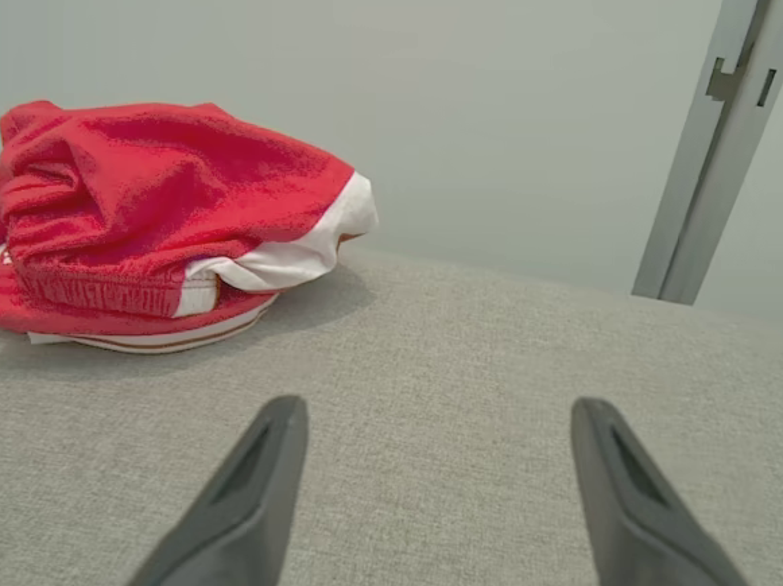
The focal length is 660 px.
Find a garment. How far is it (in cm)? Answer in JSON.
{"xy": [152, 214], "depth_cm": 29.3}
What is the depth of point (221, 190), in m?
0.32
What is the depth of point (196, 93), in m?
0.69
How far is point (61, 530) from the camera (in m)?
0.23
